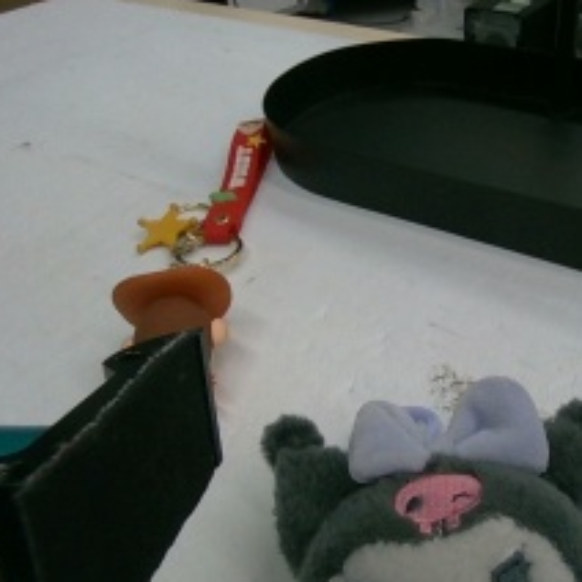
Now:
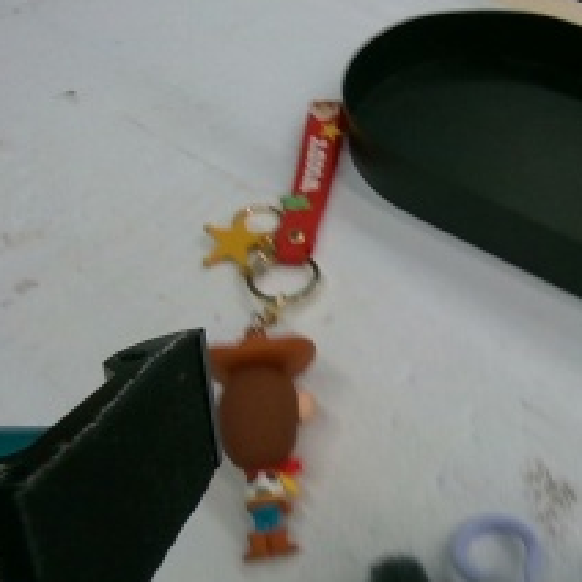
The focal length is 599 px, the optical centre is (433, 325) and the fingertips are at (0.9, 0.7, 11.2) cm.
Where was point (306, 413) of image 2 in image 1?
[218, 338]
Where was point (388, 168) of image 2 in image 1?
[310, 165]
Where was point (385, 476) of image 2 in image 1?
[298, 390]
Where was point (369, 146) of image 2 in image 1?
[292, 147]
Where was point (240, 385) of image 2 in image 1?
[152, 317]
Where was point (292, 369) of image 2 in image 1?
[209, 304]
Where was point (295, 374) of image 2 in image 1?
[214, 314]
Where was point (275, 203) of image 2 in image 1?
[205, 200]
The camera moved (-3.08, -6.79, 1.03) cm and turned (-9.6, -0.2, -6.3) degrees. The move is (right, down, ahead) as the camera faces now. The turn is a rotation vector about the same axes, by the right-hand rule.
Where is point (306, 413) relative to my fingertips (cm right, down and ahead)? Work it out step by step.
Same point in image 1: (218, 338)
Lens distortion: small
With the camera's turn undone = (218, 338) rotated by (9.6, 0.2, 6.3) degrees = (223, 213)
Shift in y = 213 − 413 = -200 px
Pixels from centre = 213 − 325 = -112 px
Depth = (focal length × move down − pixels from centre × move ahead) / shift = (599 × (-6.79) − (-112) × 1.03) / (-200) = (-4067.21 − (-115.36)) / (-200) = -3951.85 / (-200) = 19.8 cm
Right of the camera = (x − centre x) × depth / focal length = (306 − 433) × 19.8 / 599 = -4.2 cm
Down from the camera = (y − centre y) × depth / focal length = (413 − 325) × 19.8 / 599 = 2.9 cm
From the fingertips = (right, down, depth) − fingertips = (-4.2, 2.9, 19.8) − (0.9, 0.7, 11.2) = (-5.1, 2.2, 8.6) cm
Is that point where the fingertips would close? no
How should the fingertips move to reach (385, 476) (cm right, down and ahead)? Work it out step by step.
Same point in image 1: (298, 390)
Lens distortion: small
With the camera's turn undone = (298, 390) rotated by (9.6, 0.2, 6.3) degrees = (300, 274)
Shift in y = 274 − 476 = -202 px
Pixels from centre = 274 − 325 = -51 px
Depth = (focal length × move down − pixels from centre × move ahead) / shift = (599 × (-6.79) − (-51) × 1.03) / (-202) = (-4067.21 − (-52.53)) / (-202) = -4014.68 / (-202) = 19.9 cm
Right of the camera = (x − centre x) × depth / focal length = (385 − 433) × 19.9 / 599 = -1.6 cm
Down from the camera = (y − centre y) × depth / focal length = (476 − 325) × 19.9 / 599 = 5.0 cm
From the fingertips = (right, down, depth) − fingertips = (-1.6, 5.0, 19.9) − (0.9, 0.7, 11.2) = (-2.5, 4.3, 8.7) cm
Is that point where the fingertips would close? no
